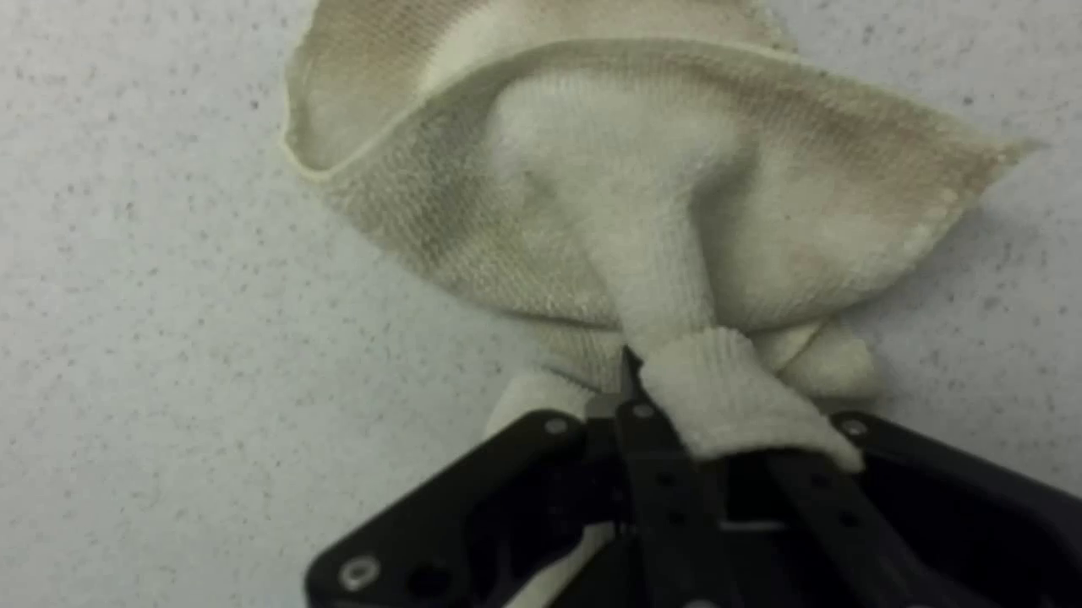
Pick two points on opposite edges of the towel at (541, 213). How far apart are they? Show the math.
Physical size ≈ 15.8 cm
Edge pixels: (324, 196), (933, 245)
Apparent size = √((933 - 324)² + (245 - 196)²) = 611 px
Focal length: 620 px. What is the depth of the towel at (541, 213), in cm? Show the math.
Depth = focal length × physical size / apparent size = 620 × 15.8 / 611 = 16.0 cm
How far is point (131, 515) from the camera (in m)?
0.237
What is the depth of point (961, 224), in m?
0.160
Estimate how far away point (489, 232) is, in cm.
17.4
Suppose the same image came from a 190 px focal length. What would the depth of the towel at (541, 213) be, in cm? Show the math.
Depth = focal length × physical size / apparent size = 190 × 15.8 / 611 = 4.9 cm
